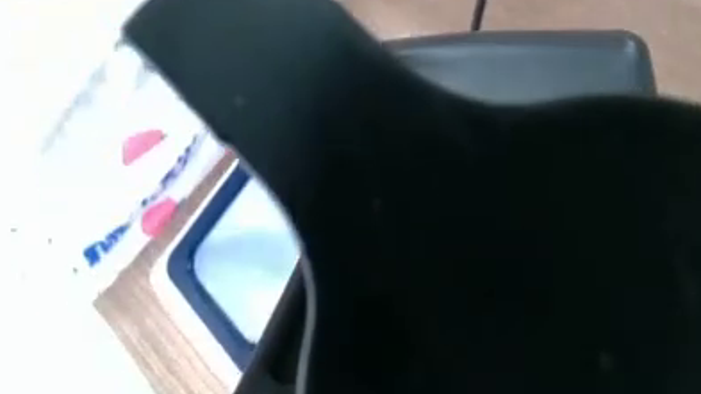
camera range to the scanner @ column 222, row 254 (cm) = 29.1
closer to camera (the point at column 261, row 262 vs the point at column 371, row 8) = point at column 261, row 262
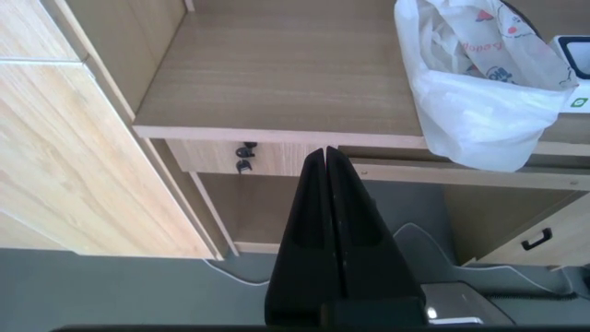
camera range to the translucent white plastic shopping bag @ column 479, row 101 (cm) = 37.9
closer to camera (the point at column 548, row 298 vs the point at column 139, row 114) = point at column 139, row 114
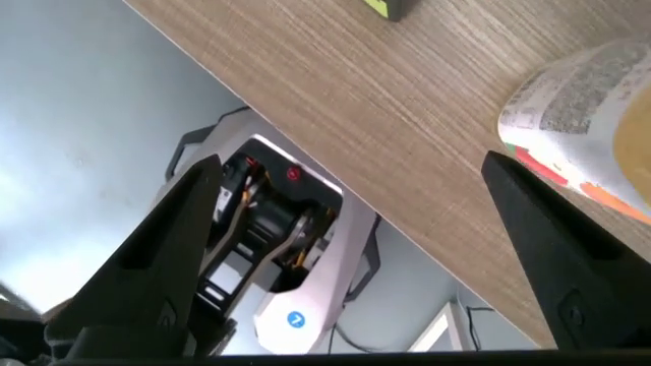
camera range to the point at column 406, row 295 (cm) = 104.5
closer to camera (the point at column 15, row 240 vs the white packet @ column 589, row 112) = white packet @ column 589, row 112
